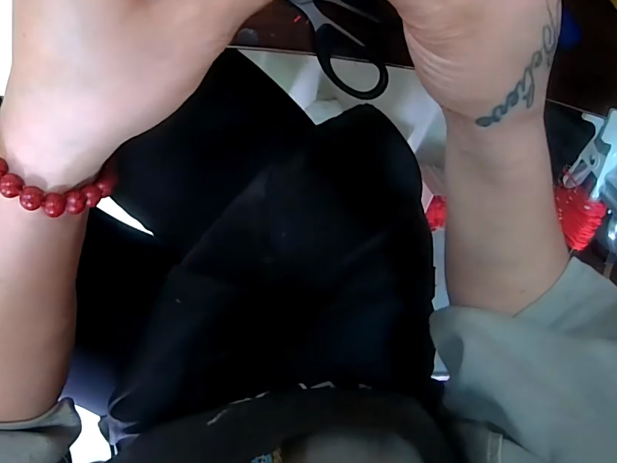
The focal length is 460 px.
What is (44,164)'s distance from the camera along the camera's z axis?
4.82 inches

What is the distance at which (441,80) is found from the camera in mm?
148

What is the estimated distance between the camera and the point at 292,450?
204 mm

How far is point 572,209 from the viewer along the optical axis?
385mm

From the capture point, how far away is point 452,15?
0.411ft

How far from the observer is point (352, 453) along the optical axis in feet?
0.656

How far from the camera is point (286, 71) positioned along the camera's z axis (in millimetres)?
682
